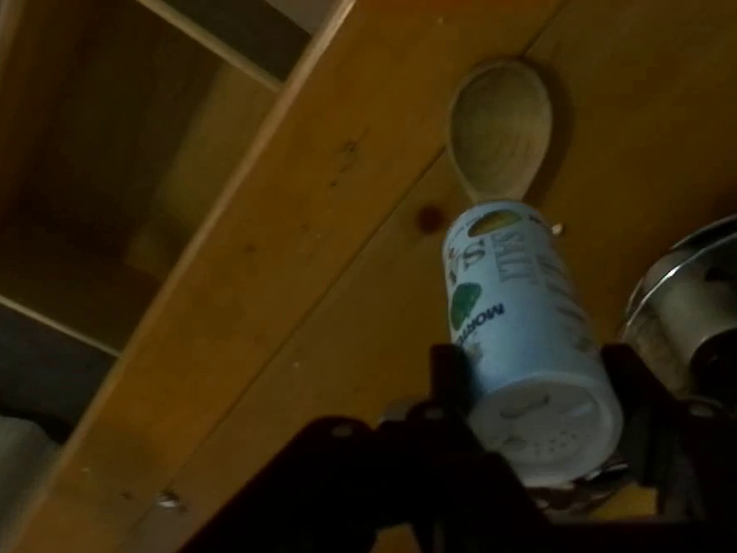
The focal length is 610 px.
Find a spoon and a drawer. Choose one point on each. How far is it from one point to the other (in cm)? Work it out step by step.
Spoon: at (502, 129), depth: about 33.2 cm
Drawer: at (152, 149), depth: about 61.5 cm
Difference across the image: about 32.0 cm
Depth difference = 61.5 - 33.2 = 28.3 cm
Distance = sqrt(difference across the image^2 + depth difference^2) = sqrt(32.0^2 + 28.3^2) = 42.7 cm
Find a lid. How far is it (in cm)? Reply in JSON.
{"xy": [548, 429], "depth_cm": 15.0}
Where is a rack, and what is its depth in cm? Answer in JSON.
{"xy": [669, 271], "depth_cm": 36.0}
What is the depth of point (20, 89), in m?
0.48
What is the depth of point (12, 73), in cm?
45.6
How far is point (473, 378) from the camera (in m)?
0.15
